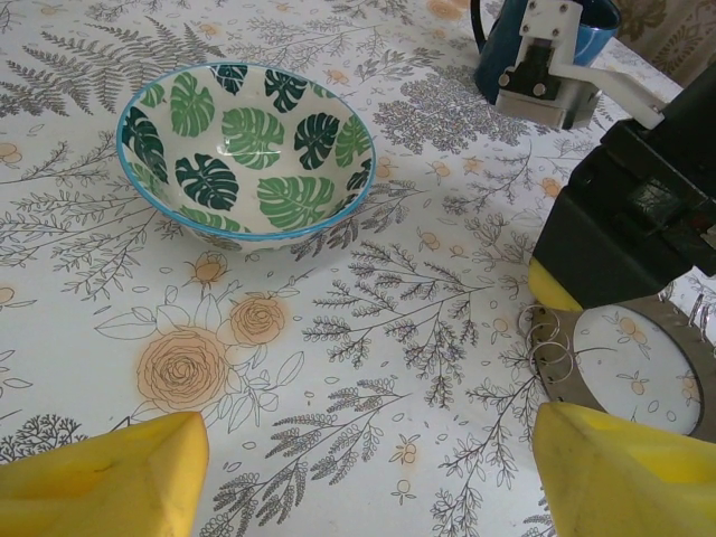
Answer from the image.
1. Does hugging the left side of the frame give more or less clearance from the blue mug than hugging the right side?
more
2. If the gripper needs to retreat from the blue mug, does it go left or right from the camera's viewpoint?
left
